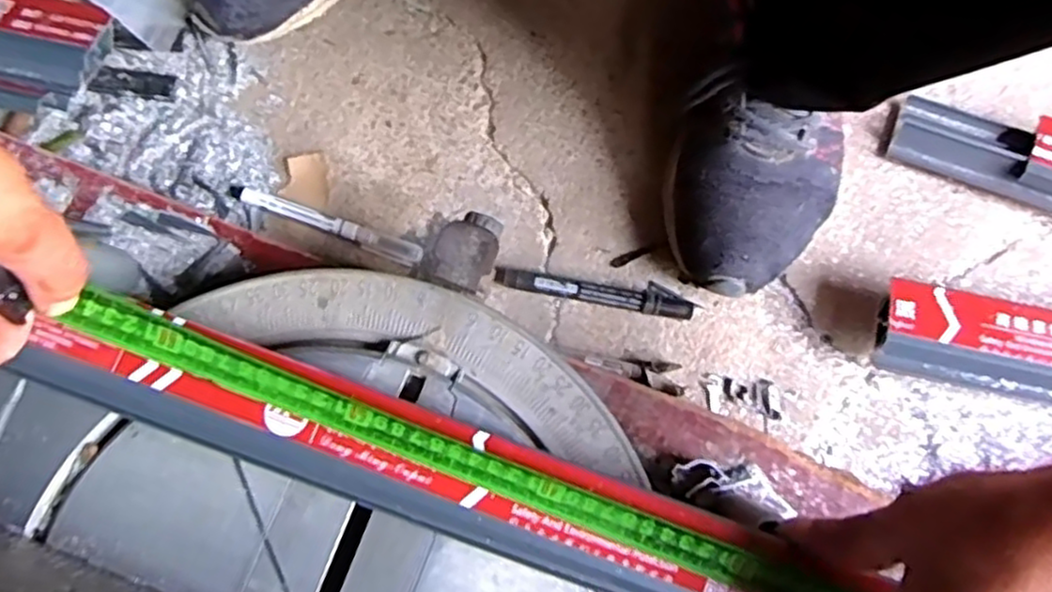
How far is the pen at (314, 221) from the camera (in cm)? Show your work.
Edge pixels: (229, 192), (422, 259)
True size across the line of sight: about 14.1 cm
Apparent size = sqrt((422 - 229)^2 + (259 - 192)^2) = 204 px
Focal length: about 720 px
Depth = focal length * true size / apparent size = 720 * 14.1 / 204 = 49.8 cm
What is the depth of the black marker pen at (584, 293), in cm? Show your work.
Edge pixels: (495, 268), (696, 306)
True size across the line of sight: about 13.9 cm
Apparent size = sqrt((696 - 495)^2 + (306 - 268)^2) = 205 px
Depth = focal length * true size / apparent size = 720 * 13.9 / 205 = 48.8 cm
